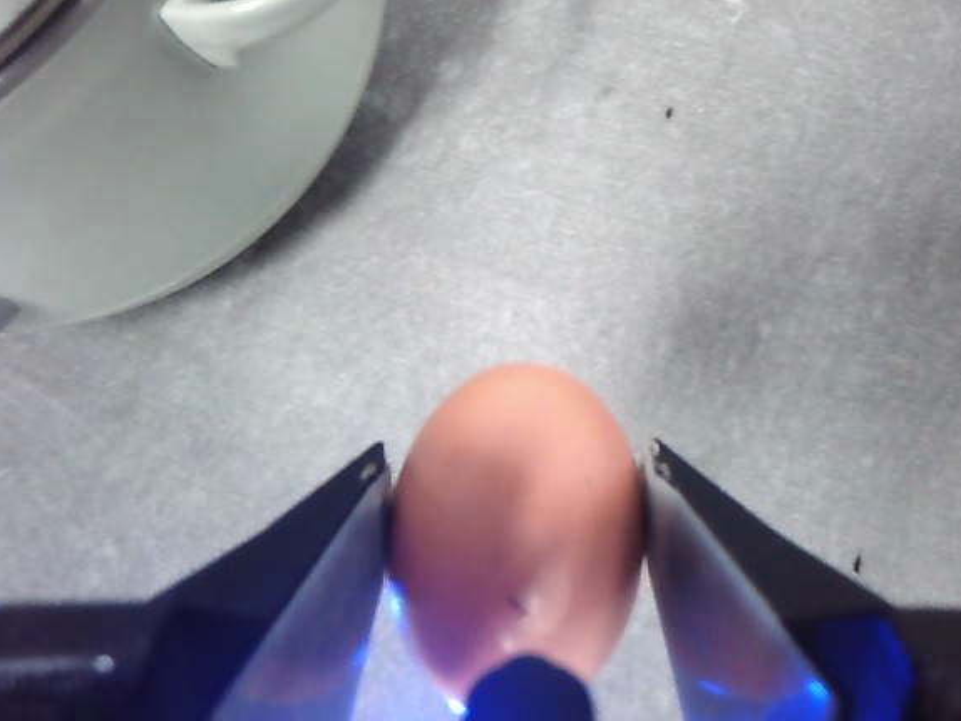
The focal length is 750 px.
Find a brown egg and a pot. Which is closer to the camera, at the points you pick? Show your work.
Brown egg: at (516, 521), depth ≈ 11.4 cm
Pot: at (156, 114), depth ≈ 18.5 cm
Comparison: 11.4 < 18.5
Closer: brown egg
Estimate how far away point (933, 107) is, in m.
0.265
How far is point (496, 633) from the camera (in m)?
0.110
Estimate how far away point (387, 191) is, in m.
0.285
